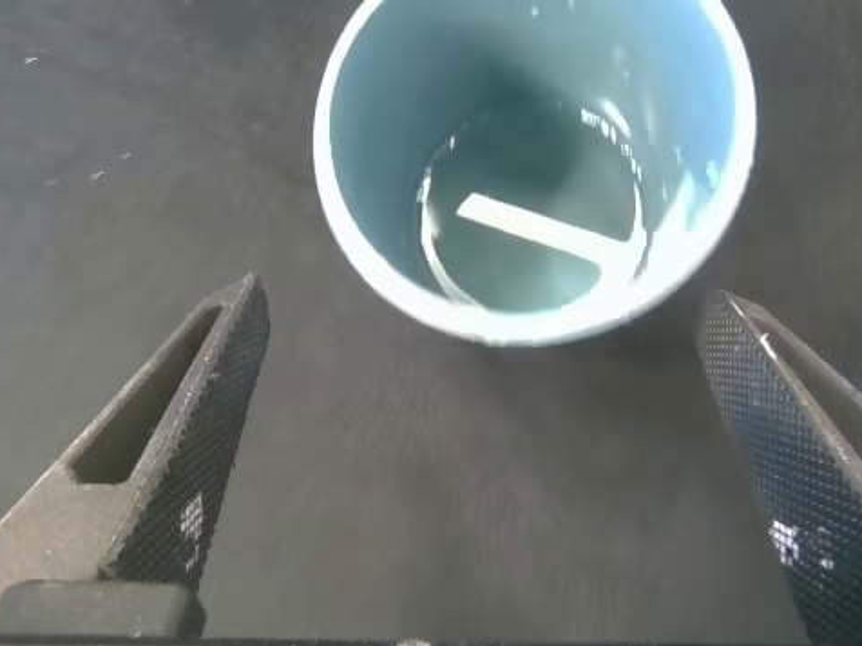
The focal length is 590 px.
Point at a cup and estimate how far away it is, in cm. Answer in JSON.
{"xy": [536, 125], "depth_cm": 17.1}
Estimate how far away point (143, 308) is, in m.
0.21
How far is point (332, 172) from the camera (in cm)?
10.6
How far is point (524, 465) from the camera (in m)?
0.19
